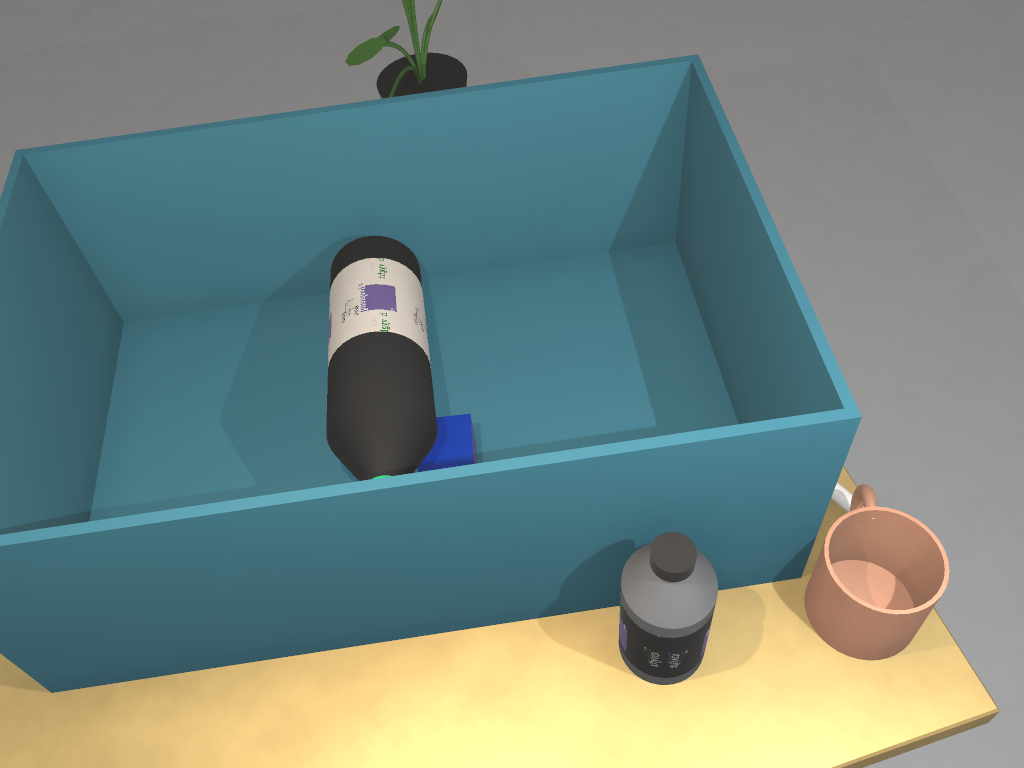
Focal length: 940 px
At what distance from the camera does the bottle at [666, 609] appear? Its depth is about 61.9 cm.
Out of pixel [661, 675] and pixel [343, 135], which is closer in? Pretty sure it's pixel [661, 675].
Distance from camera to pixel [479, 340] minus distance to the mug at [879, 576]: what is it? Just about 18.4 cm.
Which is farther from the spot the photo was taken from, pixel [645, 327] or pixel [449, 634]? Pixel [645, 327].
What is the Euclidean distance between the mug at [879, 576] and the bottle at [666, 609]? Straight line: 22.5 cm.
